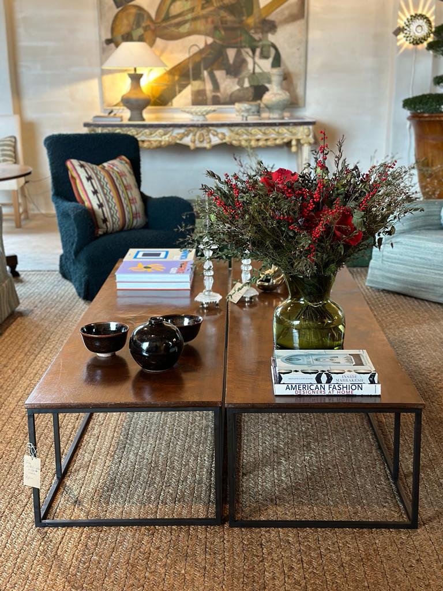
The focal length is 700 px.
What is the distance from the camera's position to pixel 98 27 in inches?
229

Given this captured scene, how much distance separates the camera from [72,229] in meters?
3.85

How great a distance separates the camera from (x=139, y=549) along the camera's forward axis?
1.88 metres

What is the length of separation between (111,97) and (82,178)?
2205mm

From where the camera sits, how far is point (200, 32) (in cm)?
580

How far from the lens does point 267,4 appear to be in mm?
5746

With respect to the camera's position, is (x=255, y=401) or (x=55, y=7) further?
(x=55, y=7)

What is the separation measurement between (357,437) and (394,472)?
27cm

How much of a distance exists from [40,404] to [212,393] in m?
0.46

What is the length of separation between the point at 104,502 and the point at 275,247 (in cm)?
91

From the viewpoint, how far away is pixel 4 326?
3635 millimetres

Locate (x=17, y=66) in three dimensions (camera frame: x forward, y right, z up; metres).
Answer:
(5.95, -1.73, 1.94)

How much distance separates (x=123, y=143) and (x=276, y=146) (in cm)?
215

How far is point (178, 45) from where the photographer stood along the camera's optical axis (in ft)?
19.1

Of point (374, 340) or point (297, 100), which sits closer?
point (374, 340)

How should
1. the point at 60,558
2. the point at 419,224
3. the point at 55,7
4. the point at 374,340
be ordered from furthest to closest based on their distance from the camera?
1. the point at 55,7
2. the point at 419,224
3. the point at 374,340
4. the point at 60,558

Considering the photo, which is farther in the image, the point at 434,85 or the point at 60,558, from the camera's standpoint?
the point at 434,85

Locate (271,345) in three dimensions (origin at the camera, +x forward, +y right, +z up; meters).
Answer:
(2.25, 0.16, -0.16)

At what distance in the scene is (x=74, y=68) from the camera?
5945mm

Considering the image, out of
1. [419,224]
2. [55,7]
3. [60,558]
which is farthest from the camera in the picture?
[55,7]

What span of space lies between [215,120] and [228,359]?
3.73 m

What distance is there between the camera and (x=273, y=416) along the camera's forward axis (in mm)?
2617

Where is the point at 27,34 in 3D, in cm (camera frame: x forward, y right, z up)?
(588, -163, 218)
